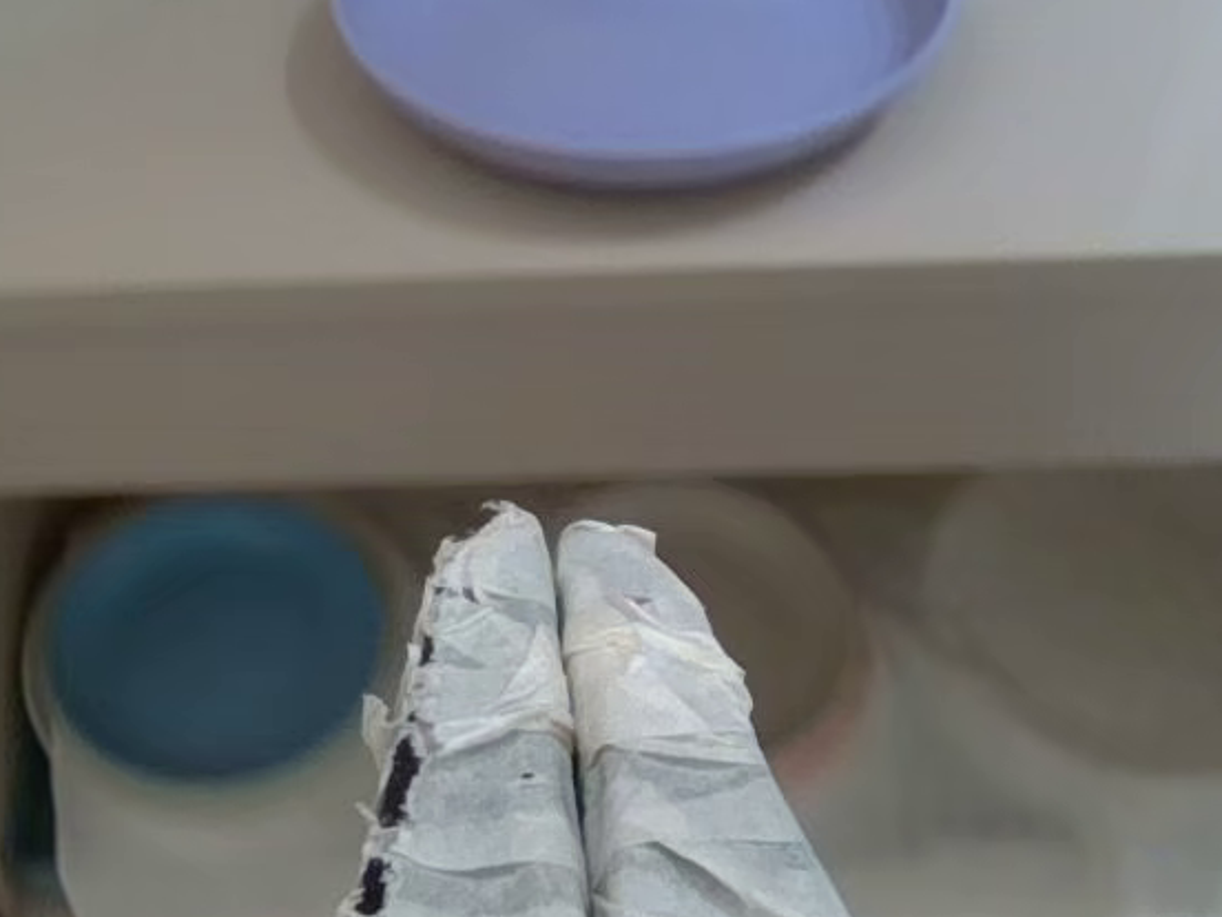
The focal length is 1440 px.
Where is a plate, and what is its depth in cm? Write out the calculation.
Position in the image: (643, 3)
Edges: (333, 17), (950, 17)
Span in the image = 950 - 333 = 617 px
Actual span ~ 19.6 cm
Depth = focal length * actual span / span in the image = 1440 * 19.6 / 617 = 45.7 cm
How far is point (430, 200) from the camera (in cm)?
43.8
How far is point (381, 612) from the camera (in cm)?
84.6
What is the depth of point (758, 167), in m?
0.423
